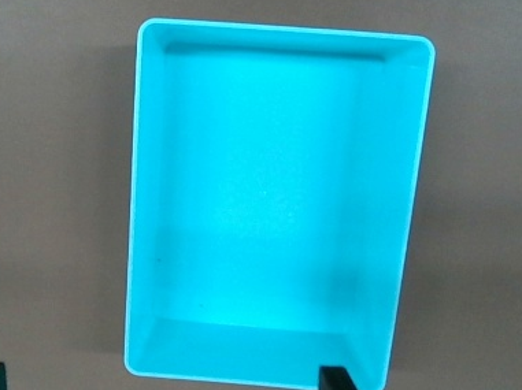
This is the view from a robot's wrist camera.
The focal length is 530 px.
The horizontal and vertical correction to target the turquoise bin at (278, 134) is 0.093 metres right and 0.066 metres up.
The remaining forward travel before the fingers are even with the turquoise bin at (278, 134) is 0.387 metres.
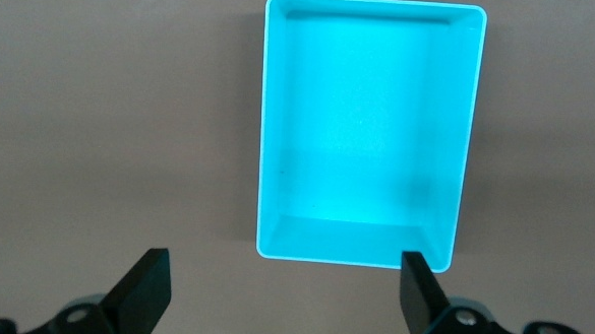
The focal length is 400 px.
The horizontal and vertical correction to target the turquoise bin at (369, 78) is 0.090 metres right and 0.067 metres up.
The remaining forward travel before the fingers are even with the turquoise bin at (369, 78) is 0.386 metres.
